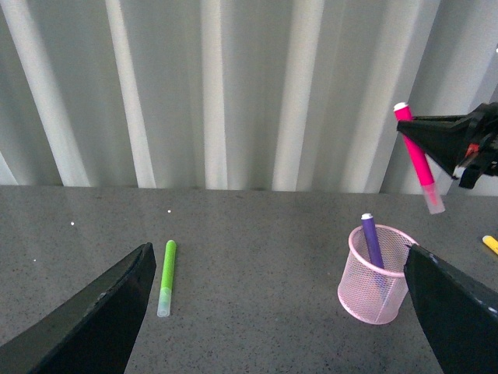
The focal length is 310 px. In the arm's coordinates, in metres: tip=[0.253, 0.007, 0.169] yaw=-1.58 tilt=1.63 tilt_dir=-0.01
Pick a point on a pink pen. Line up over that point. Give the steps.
Pink pen: at (401, 109)
Where the gripper would land: below the picture
Error right in the picture ≈ 0.144 m
Error up in the picture ≈ 0.228 m
Picture right, in the arm's axes = (cos(yaw), sin(yaw)) = (cos(-1.58), sin(-1.58)) = (-0.009, -1.000)
Picture up, in the arm's axes = (-sin(yaw), cos(yaw)) = (1.000, -0.009)
Move = error right × picture right + error up × picture up = 0.144 × (-0.009, -1.000) + 0.228 × (1.000, -0.009) = (0.227, -0.146) m
Target = tip + move = (0.253, 0.007) + (0.227, -0.146) = (0.480, -0.139) m
Length of the move = √(0.227² + (-0.146)²) = 0.270 m
Already lined up (within 0.02 m)? 0.270 ≥ 0.02, so no
